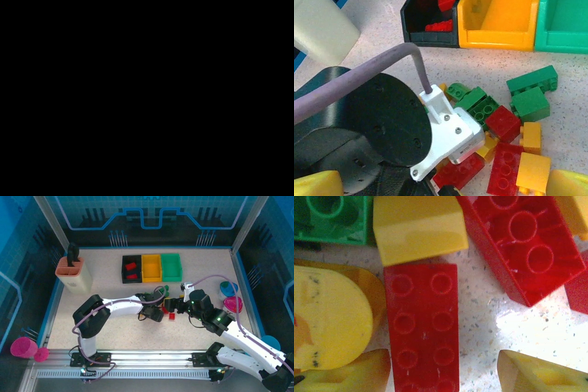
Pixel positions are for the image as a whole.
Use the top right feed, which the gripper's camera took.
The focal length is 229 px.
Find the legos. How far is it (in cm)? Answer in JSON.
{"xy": [531, 104], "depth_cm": 28.8}
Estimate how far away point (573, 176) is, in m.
0.082
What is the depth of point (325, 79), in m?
0.107
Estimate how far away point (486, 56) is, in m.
0.393
